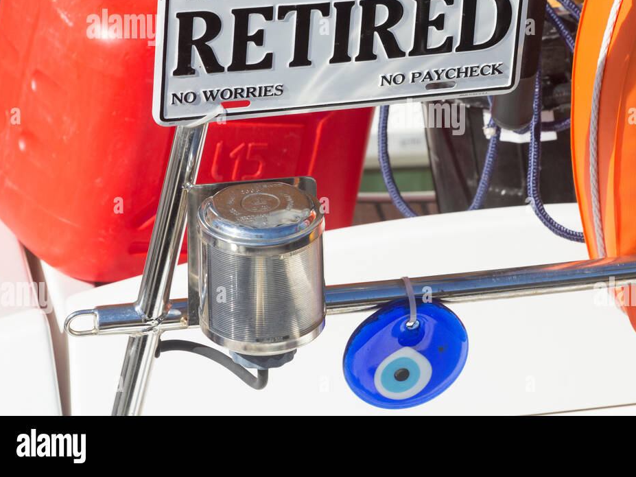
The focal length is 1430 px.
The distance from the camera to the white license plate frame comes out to 1.066 m.
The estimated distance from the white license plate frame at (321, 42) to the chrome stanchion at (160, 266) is 0.220 m.
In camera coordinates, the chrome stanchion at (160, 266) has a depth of 1.118 m.
